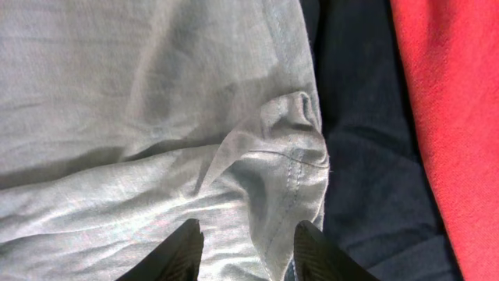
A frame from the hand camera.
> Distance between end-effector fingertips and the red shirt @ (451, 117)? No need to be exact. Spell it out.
ten centimetres
